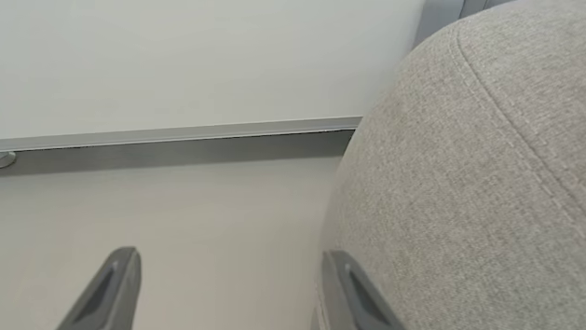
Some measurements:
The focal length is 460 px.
Which is nearer to us in this shot, the surface at (272, 284) or the surface at (543, 26)? the surface at (543, 26)
Is the separation between the surface at (282, 284) and the camera under 88 cm? True or false? true
How far is the surface at (532, 30) from where the picture was taken? 23.0 cm
